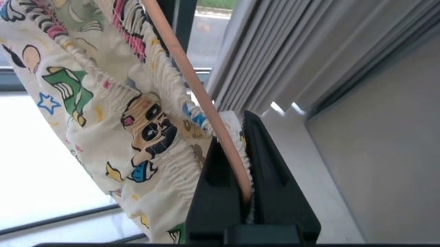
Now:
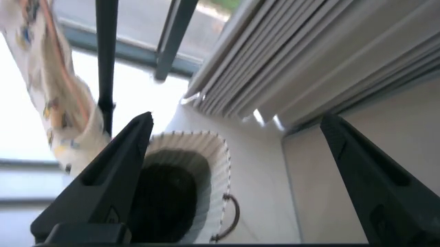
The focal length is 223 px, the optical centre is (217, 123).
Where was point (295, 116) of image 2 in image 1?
[312, 99]
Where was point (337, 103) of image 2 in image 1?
[353, 73]
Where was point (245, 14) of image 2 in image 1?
[245, 14]
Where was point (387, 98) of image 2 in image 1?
[406, 55]
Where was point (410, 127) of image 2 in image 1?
out of view
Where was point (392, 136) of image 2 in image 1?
[423, 93]
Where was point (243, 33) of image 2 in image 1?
[246, 33]
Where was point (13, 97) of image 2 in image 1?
[48, 155]
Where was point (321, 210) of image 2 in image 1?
[365, 184]
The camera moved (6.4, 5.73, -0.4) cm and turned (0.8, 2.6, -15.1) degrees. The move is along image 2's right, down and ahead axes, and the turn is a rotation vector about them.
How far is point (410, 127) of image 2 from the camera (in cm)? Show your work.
Same point in image 1: out of view, so can't triangulate
Estimated depth ≈ 105.0 cm
